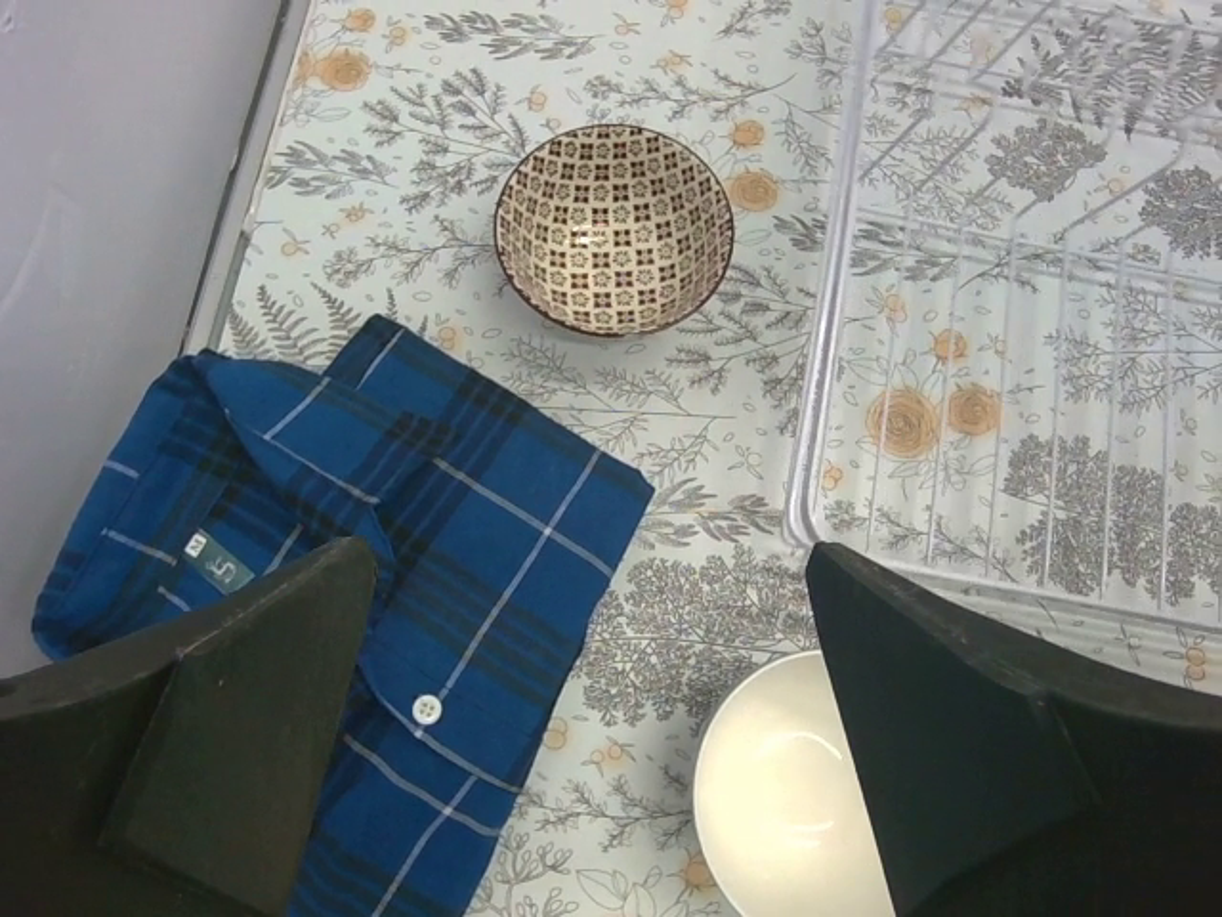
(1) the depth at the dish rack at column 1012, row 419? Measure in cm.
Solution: 40.9
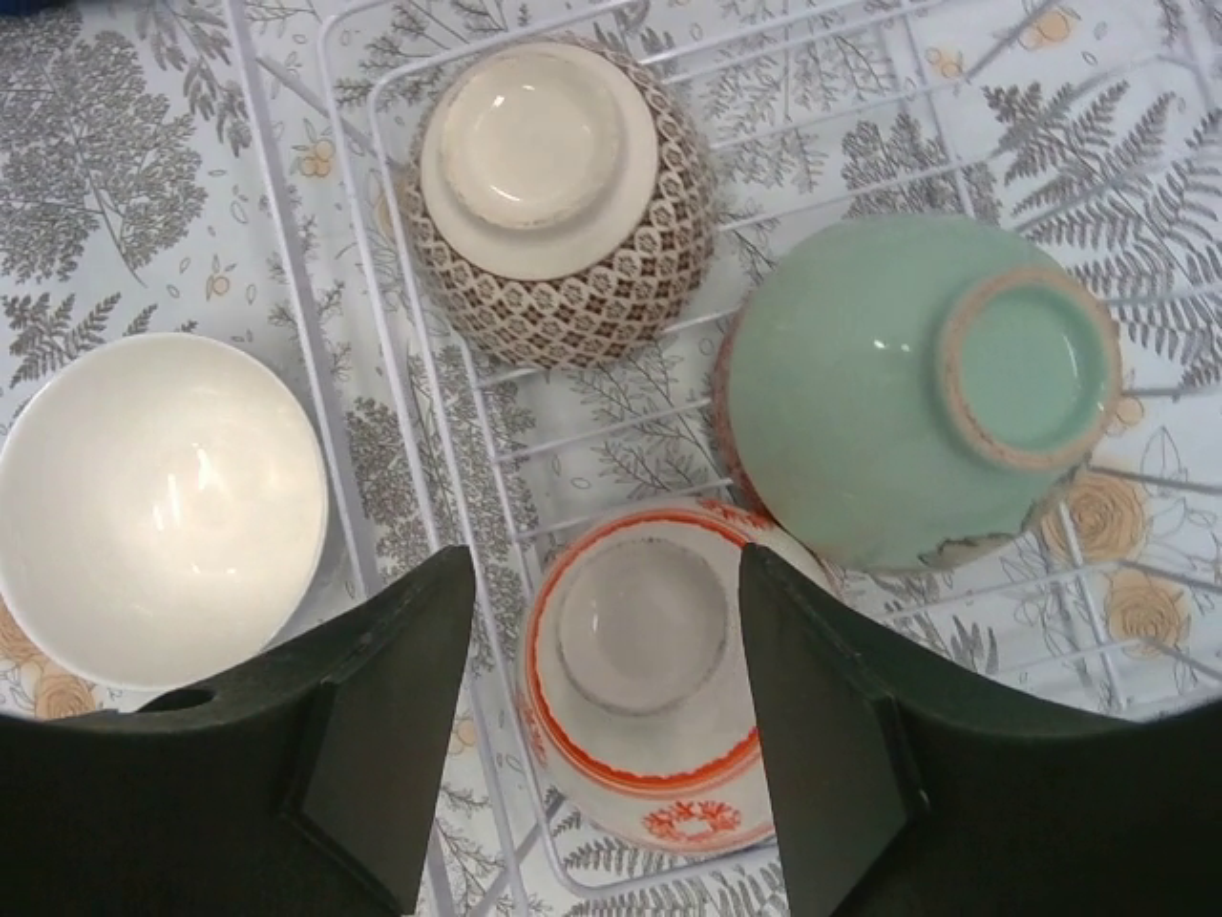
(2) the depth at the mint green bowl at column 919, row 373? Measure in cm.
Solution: 19.2
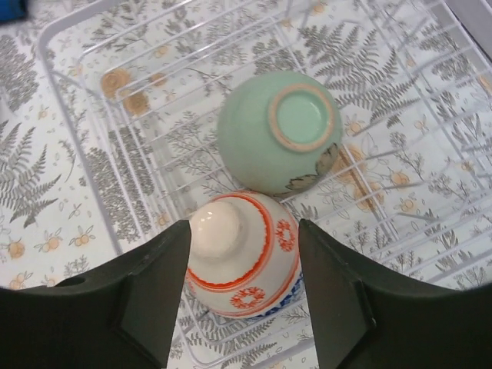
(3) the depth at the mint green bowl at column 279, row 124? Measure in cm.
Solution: 24.2
